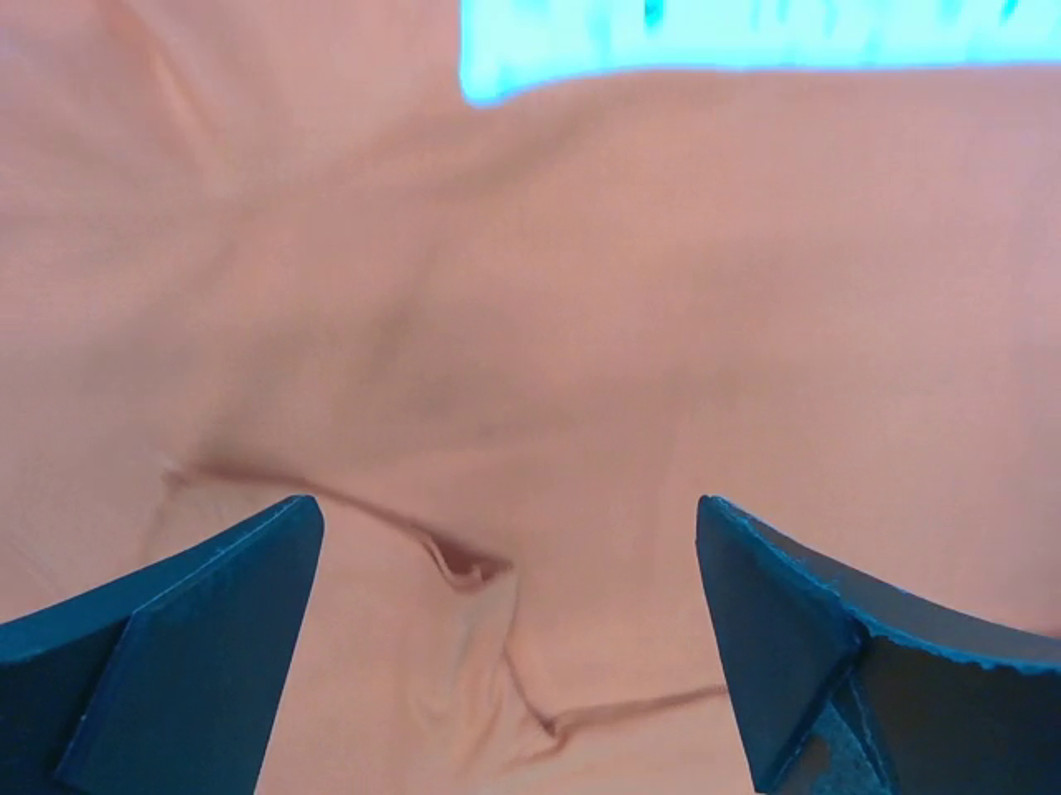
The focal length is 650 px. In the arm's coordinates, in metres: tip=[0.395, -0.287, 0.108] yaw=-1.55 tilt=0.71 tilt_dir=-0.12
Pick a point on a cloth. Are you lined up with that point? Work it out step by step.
Cloth: pixel (528, 323)
Going straight down, the gripper lands at: (484, 432)
Gap right in the picture ≈ 0.016 m
Gap up in the picture ≈ 0.041 m
Picture right, in the arm's axes = (cos(yaw), sin(yaw)) = (cos(-1.55), sin(-1.55)) = (0.021, -1.000)
Picture up, in the arm's axes = (-sin(yaw), cos(yaw)) = (1.000, 0.021)
Move = gap right × picture right + gap up × picture up = 0.016 × (0.021, -1.000) + 0.041 × (1.000, 0.021) = (0.041, -0.015) m
Target = tip + move = (0.395, -0.287) + (0.041, -0.015) = (0.436, -0.302) m
Length of the move = √(0.041² + (-0.015)²) = 0.044 m
Lined up (within 0.02 m)? 0.044 ≥ 0.02, so no
